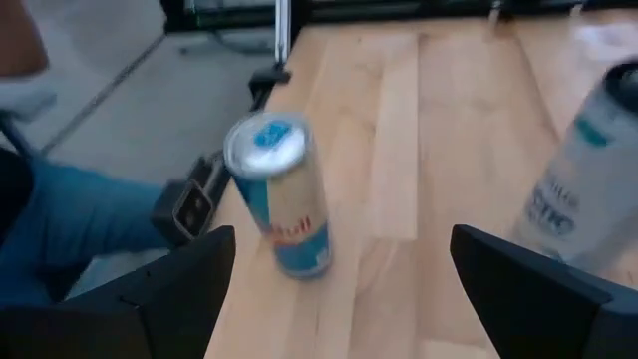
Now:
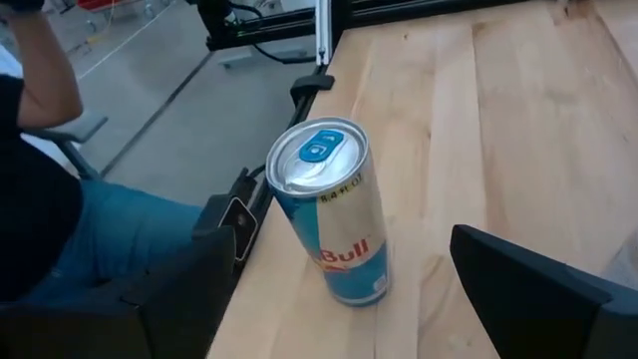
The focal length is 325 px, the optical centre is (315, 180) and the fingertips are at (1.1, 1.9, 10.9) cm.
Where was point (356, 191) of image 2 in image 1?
[301, 176]
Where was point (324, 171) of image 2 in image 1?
[274, 157]
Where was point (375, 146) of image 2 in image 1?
[324, 138]
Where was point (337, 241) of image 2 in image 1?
[285, 218]
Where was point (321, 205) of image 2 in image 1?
[271, 186]
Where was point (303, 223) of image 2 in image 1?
[255, 201]
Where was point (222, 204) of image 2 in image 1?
[181, 188]
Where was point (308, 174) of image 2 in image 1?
[261, 159]
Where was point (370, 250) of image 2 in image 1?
[312, 227]
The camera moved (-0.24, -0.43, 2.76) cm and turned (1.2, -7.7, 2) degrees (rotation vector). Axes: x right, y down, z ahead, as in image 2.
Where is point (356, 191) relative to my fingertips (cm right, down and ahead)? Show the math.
In image 1: (301, 176)
Lens distortion: small, but the shift is too small to rely on once the turn is undone
Depth by eye ≈ 14.8 cm
Right of the camera = (x − centre x) × depth ÷ focal length = (356 − 315) × 14.8 ÷ 325 = 1.9 cm
Down from the camera = (y − centre y) × depth ÷ focal length = (191 − 180) × 14.8 ÷ 325 = 0.5 cm
Offset = (right, down, depth) − fingertips = (1.9, 0.5, 14.8) − (1.1, 1.9, 10.9) = (0.8, -1.4, 3.9) cm
Between the fingers? no
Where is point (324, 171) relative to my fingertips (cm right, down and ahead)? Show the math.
In image 1: (274, 157)
Lens distortion: small
Corrected for the turn = (274, 157) rotated by (-1.2, 7.7, -2) degrees = (317, 165)
Shift in x = 317 − 324 = -7 px, too small to triangulate
Depth by eye ≈ 14.1 cm
Right of the camera = (x − centre x) × depth ÷ focal length = (324 − 315) × 14.1 ÷ 325 = 0.4 cm
Down from the camera = (y − centre y) × depth ÷ focal length = (171 − 180) × 14.1 ÷ 325 = -0.4 cm
Offset = (right, down, depth) − fingertips = (0.4, -0.4, 14.1) − (1.1, 1.9, 10.9) = (-0.7, -2.3, 3.2) cm
Between the fingers? no
